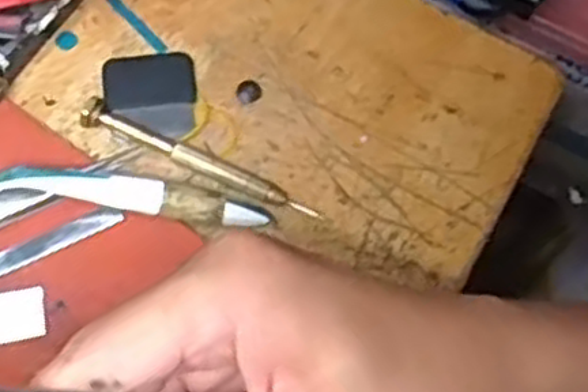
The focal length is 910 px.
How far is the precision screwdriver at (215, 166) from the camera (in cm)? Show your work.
Edges: (80, 112), (320, 215)
Actual span across the line of sight ≈ 10.7 cm
Apparent span = √((320 − 80)² + (215 − 112)²) = 261 px
Depth = focal length × actual span ÷ apparent span = 910 × 10.7 ÷ 261 = 37.3 cm
